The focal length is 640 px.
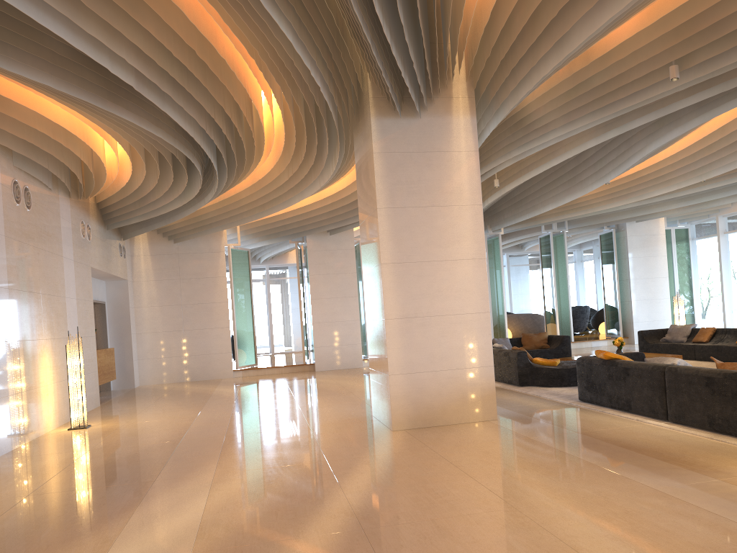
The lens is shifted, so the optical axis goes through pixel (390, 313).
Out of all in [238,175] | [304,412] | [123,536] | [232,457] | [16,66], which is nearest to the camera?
[123,536]

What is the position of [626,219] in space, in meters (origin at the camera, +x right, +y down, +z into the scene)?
(6.75, -2.67, 18.25)

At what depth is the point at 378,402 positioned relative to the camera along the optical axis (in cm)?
785

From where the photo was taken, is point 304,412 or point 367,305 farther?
point 304,412

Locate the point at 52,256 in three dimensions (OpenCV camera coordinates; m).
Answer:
(-5.13, -0.86, 9.70)

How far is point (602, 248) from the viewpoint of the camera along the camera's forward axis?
1952 cm

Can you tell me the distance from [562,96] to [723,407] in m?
4.24

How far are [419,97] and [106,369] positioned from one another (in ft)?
28.8

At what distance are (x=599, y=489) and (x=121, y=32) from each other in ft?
16.3

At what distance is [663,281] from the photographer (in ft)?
61.2

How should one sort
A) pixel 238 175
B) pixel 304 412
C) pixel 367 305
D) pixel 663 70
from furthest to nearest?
pixel 238 175 > pixel 304 412 > pixel 367 305 > pixel 663 70

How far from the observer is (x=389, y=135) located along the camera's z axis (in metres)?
7.20

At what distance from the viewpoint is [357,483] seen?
4.97 m

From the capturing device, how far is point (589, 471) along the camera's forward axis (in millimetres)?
4834

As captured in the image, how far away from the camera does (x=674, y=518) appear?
368 cm

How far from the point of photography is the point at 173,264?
16129 mm

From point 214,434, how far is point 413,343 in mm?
2711

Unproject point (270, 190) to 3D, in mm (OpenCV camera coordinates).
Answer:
(-2219, -2279, 11838)

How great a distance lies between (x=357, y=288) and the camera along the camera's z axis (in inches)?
661

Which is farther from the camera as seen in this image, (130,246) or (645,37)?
(130,246)

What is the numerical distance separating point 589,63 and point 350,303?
10517 millimetres

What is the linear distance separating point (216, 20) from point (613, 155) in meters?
7.30

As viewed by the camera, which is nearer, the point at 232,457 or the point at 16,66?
the point at 16,66
